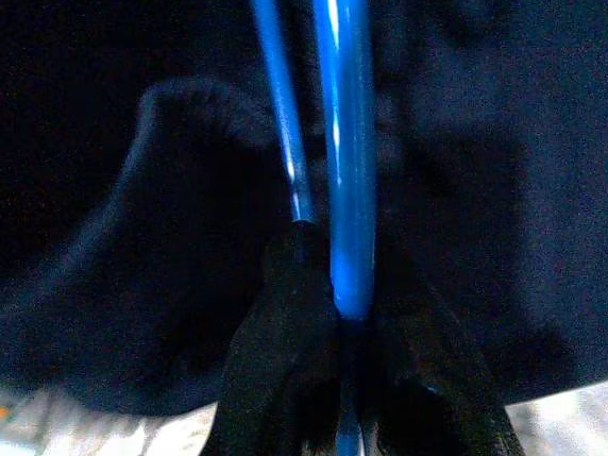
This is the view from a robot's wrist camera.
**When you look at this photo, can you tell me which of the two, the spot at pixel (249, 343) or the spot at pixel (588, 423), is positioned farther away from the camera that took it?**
spot at pixel (588, 423)

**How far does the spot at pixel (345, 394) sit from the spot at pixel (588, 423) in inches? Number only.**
31.4

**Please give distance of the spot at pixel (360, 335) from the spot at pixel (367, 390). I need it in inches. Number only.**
0.3

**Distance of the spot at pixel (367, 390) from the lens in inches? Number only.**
2.5

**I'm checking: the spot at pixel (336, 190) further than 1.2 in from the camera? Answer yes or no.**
Yes

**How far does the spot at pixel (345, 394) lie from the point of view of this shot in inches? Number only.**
2.7

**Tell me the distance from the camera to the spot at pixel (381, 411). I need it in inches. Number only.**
2.4

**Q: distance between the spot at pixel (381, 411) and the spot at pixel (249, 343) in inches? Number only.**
0.8

